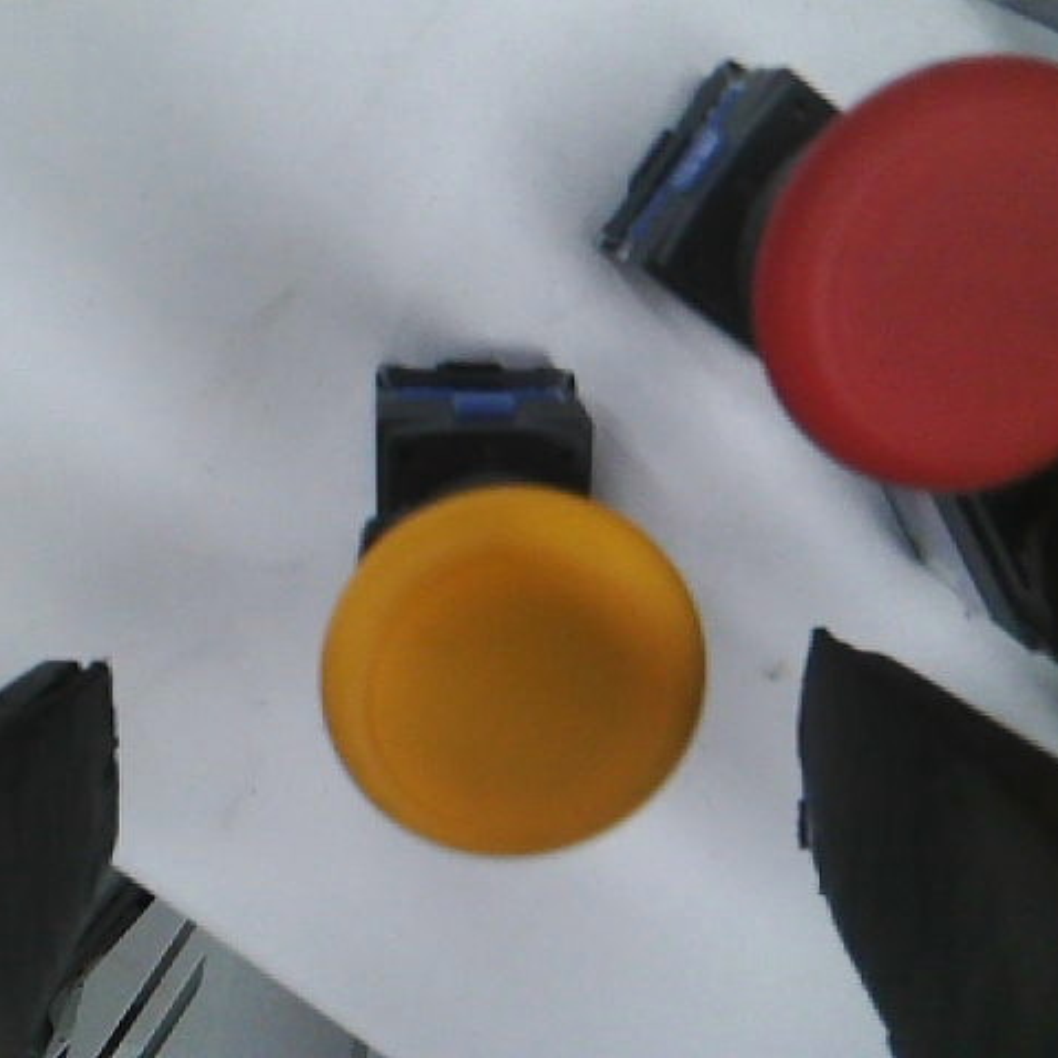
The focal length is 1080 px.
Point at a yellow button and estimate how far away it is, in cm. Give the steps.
Location: (513, 661)
Edge pixels: (321, 670), (705, 670)
Size in pixels = 705 - 321 = 384 px
Physical size ≈ 3.8 cm
Depth = focal length * physical size / size in pixels = 1080 * 3.8 / 384 = 10.7 cm
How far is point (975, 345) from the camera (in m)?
0.099
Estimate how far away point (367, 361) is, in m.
0.173
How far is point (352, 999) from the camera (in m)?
0.206
